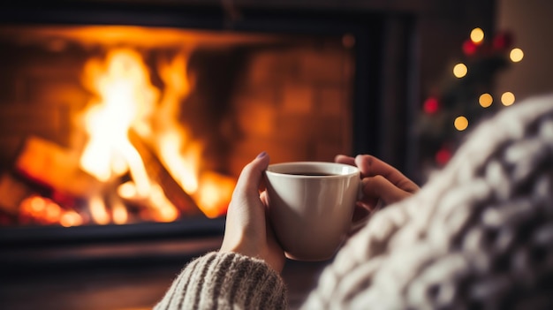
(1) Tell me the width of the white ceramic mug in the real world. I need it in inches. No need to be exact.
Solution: 4
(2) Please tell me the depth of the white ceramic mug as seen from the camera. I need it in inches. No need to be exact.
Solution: 27
